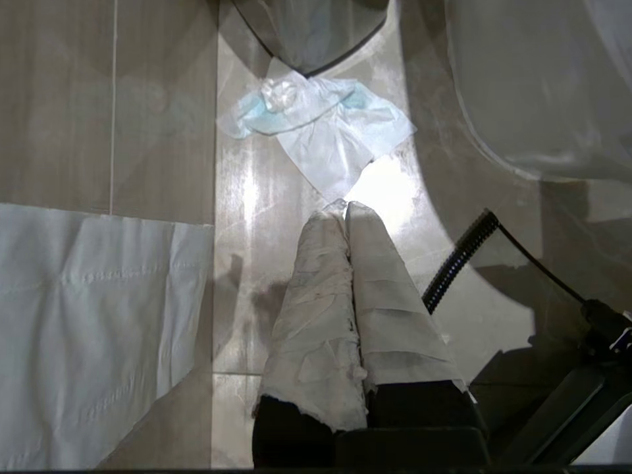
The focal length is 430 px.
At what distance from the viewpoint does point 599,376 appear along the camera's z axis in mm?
405

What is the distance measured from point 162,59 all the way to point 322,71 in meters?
0.258

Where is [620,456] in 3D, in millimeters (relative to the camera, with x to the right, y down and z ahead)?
(255, 185, 360)

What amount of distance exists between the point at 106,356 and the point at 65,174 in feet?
0.555

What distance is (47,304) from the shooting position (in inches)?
5.44

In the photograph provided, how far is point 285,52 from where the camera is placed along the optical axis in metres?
0.562

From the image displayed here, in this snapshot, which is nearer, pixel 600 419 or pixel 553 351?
pixel 600 419

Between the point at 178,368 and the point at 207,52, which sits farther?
the point at 207,52

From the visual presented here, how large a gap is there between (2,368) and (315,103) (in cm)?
55.2

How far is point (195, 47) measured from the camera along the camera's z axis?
53.3 cm

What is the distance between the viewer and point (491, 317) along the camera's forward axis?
2.057 ft

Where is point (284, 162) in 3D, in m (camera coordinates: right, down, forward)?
(-0.046, -0.107, 0.619)

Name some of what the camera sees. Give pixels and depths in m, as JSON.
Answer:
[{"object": "white paper sheet", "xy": [11, 316], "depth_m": 0.122}]

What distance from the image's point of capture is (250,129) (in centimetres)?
62.0

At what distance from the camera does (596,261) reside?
24.61 inches

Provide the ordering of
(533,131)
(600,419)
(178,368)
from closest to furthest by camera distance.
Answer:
(178,368) < (600,419) < (533,131)

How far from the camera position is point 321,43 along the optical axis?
1.788ft

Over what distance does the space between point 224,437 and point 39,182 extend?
47.3 cm
